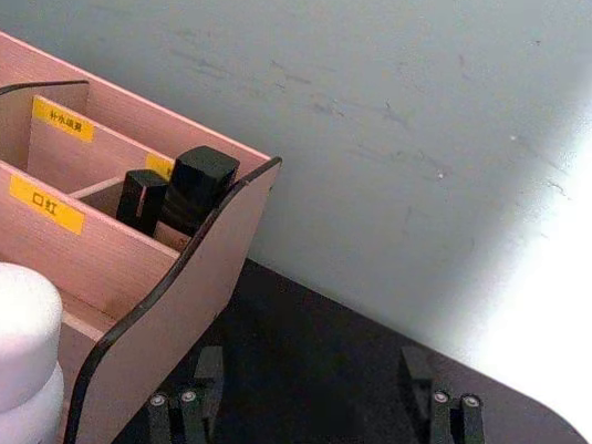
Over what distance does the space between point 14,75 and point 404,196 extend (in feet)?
1.135

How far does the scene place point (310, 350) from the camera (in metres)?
0.355

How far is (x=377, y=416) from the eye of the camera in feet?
1.042

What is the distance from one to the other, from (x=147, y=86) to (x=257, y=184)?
21.9 cm

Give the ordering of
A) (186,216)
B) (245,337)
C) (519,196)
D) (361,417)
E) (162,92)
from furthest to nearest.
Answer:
(162,92) → (519,196) → (245,337) → (361,417) → (186,216)

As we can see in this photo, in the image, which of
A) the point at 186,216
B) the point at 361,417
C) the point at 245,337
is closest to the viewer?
the point at 186,216

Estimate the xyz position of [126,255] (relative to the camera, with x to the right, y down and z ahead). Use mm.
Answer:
(-91, 18, 234)

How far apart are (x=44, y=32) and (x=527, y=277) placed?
1.720 ft

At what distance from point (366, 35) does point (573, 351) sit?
340 mm

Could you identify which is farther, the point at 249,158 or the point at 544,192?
the point at 544,192

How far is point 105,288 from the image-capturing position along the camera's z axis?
0.810 ft

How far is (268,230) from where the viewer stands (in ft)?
1.462

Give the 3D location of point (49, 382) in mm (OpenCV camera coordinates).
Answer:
(-74, 48, 128)

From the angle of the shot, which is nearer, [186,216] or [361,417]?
[186,216]

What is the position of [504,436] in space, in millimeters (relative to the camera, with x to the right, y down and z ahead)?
(167, 172, 348)

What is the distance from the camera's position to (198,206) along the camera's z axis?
0.236 metres

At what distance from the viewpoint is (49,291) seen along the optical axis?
12.0cm

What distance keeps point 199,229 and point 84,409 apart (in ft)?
0.316

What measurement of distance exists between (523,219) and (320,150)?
186mm

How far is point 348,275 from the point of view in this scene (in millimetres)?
438

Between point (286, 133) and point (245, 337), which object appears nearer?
point (245, 337)

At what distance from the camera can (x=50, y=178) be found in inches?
12.22

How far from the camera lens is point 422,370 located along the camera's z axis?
0.486 ft
